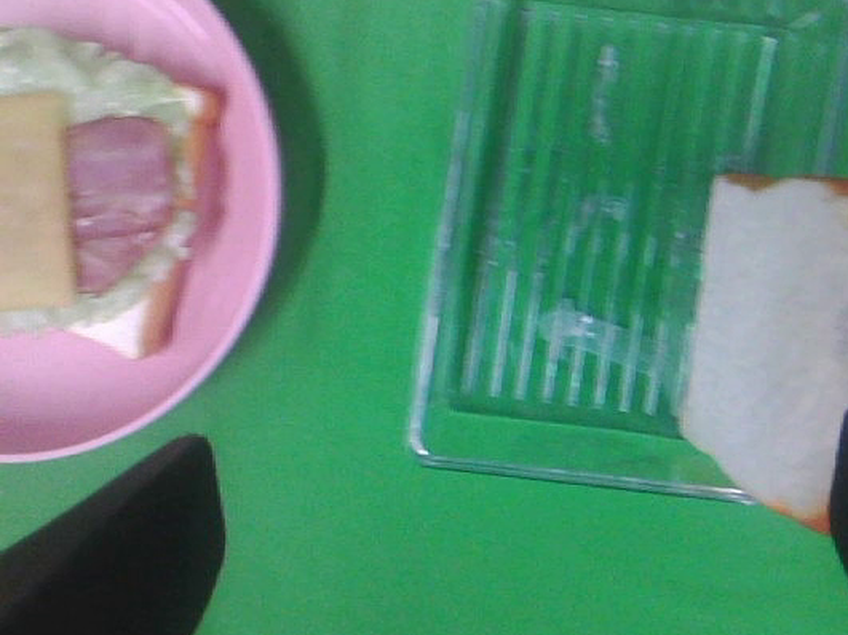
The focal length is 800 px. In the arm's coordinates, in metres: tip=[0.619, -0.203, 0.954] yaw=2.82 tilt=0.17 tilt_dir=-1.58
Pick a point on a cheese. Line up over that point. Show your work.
Cheese: at (37, 249)
Going straight down, the gripper lands at: (525, 245)
Offset right in the picture: about -0.180 m
Offset up in the picture: about 0.001 m
Picture right, in the arm's axes = (cos(yaw), sin(yaw)) = (cos(2.82), sin(2.82)) = (-0.949, 0.316)
Picture up, in the arm's axes = (-sin(yaw), cos(yaw)) = (-0.316, -0.949)
Move = offset right * picture right + offset up * picture up = -0.180 * (-0.949, 0.316) + 0.001 * (-0.316, -0.949) = (0.171, -0.058) m
Target = tip + move = (0.619, -0.203) + (0.171, -0.058) = (0.790, -0.261) m
Distance to move = sqrt(0.171^2 + (-0.058)^2) = 0.181 m
Lined up to begin with (within 0.02 m)? 0.181 >= 0.02, so no
